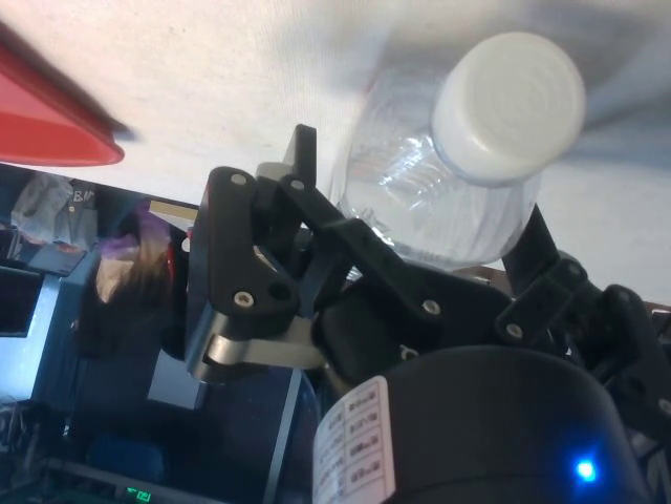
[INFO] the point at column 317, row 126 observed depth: 0.31 meters
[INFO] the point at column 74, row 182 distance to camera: 1.99 meters
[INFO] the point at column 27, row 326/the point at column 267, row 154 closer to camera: the point at column 267, row 154
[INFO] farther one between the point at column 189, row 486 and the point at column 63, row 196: the point at column 189, row 486
